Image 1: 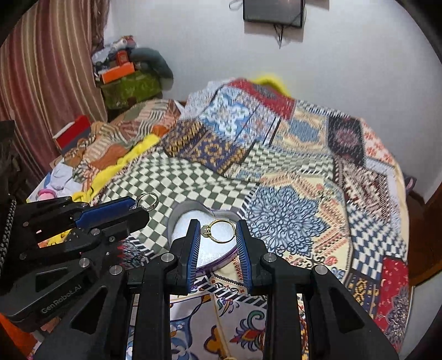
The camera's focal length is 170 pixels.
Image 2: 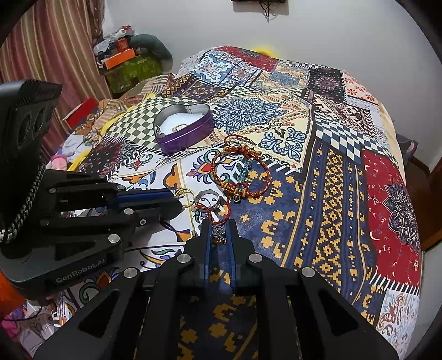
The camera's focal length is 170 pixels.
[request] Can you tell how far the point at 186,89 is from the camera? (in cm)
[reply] 44.7
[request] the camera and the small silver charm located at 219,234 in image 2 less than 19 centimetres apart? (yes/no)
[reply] yes
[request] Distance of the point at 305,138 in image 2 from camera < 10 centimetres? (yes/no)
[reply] no
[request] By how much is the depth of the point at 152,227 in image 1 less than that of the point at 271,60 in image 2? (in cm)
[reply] 31.9
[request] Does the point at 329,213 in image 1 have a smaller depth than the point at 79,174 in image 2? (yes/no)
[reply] no
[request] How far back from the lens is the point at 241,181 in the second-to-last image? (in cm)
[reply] 31.3
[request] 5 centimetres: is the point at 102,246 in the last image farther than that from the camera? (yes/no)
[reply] yes
